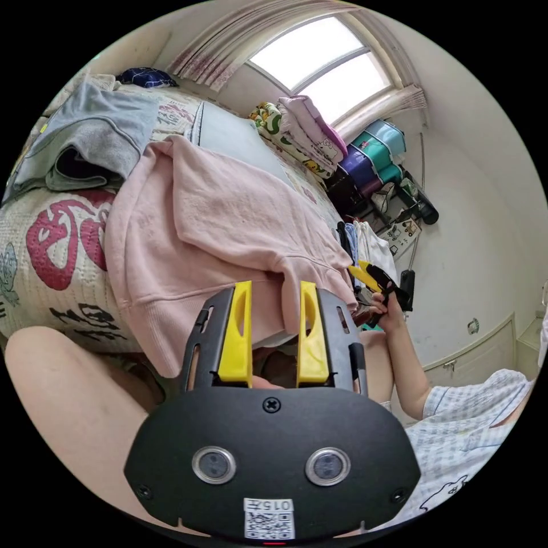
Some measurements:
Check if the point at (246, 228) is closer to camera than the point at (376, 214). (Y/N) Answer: Y
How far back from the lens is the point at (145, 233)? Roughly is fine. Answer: 19 centimeters
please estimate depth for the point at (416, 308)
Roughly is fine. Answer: 210 centimeters
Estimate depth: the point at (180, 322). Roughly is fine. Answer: 17 centimeters
